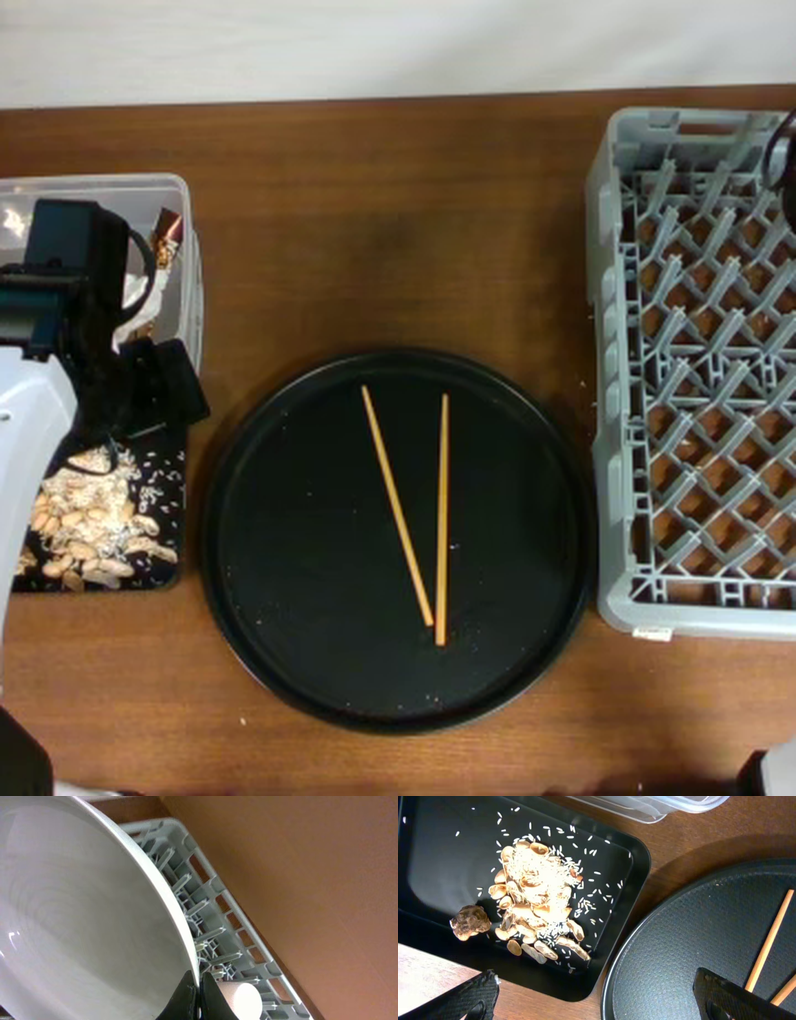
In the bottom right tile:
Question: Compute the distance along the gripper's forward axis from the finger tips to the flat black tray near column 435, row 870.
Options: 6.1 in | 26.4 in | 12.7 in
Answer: 6.1 in

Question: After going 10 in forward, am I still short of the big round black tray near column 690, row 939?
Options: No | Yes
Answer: No

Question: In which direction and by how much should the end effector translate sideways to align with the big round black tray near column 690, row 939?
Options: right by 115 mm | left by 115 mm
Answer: right by 115 mm

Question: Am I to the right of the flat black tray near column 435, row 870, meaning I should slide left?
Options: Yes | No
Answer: Yes

